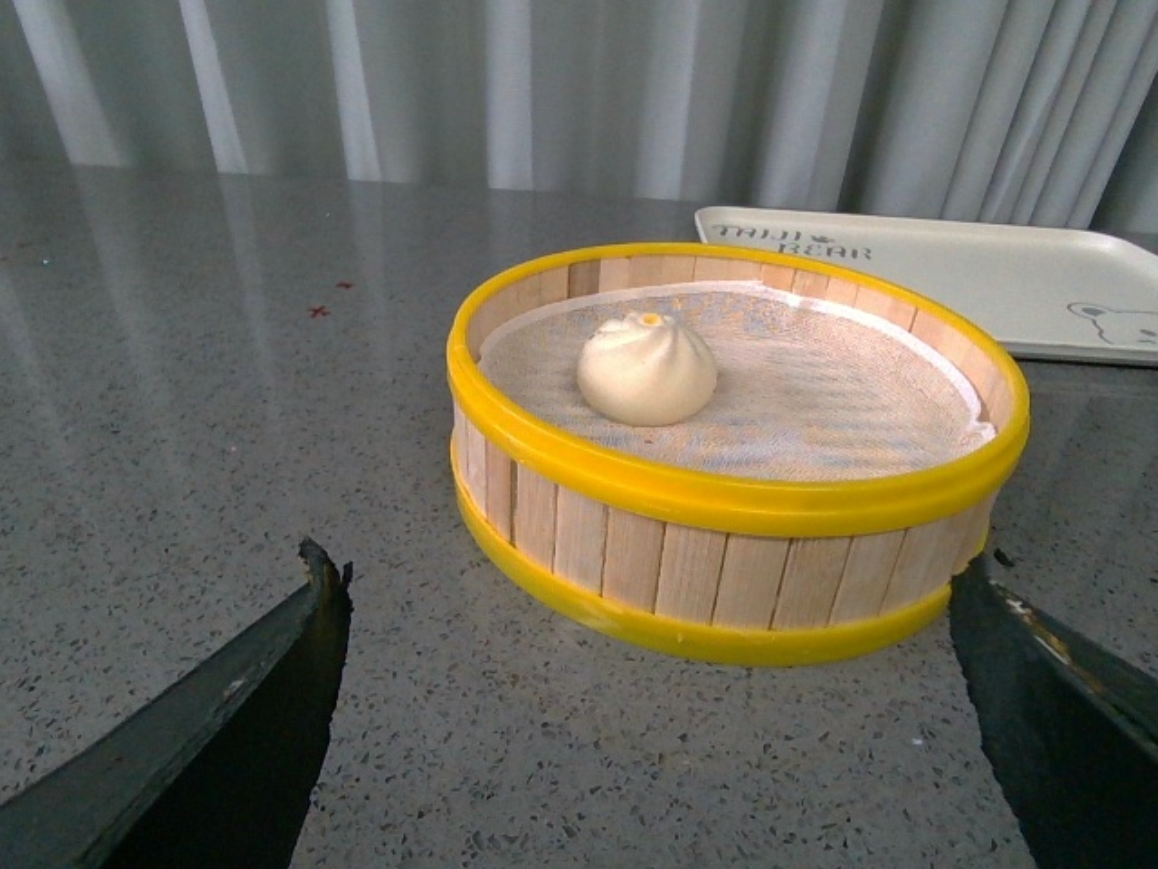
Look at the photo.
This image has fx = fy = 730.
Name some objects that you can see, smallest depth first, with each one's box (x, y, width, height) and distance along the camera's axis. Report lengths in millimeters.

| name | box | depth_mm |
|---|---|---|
| round wooden steamer basket | [447, 243, 583, 421] | 209 |
| white rectangular tray | [695, 206, 463, 160] | 670 |

